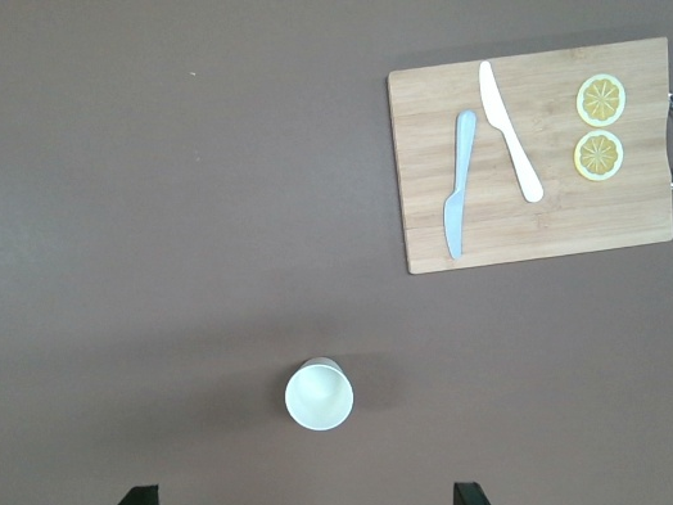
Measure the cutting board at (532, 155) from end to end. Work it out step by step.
True size ≈ 33.2 cm
Edges: (398, 172), (665, 140)
Size in the image = √((665 − 398)² + (172 − 140)²) = 269 px
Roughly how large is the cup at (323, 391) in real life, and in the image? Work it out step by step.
True size ≈ 7.9 cm
Edges: (295, 420), (343, 372)
Size in the image = √((343 − 295)² + (420 − 372)²) = 68 px
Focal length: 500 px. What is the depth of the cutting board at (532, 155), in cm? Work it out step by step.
Depth = focal length × true size ÷ size in the image = 500 × 33.2 ÷ 269 = 61.7 cm
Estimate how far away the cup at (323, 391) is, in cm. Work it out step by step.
Depth = focal length × true size ÷ size in the image = 500 × 7.9 ÷ 68 = 58.1 cm
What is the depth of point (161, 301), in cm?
62.4
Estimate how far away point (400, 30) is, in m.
0.584
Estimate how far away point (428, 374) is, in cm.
64.3
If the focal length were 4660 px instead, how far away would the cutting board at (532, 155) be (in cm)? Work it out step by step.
Depth = focal length × true size ÷ size in the image = 4660 × 33.2 ÷ 269 = 575.1 cm
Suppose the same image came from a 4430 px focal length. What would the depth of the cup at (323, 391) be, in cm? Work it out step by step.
Depth = focal length × true size ÷ size in the image = 4430 × 7.9 ÷ 68 = 514.7 cm
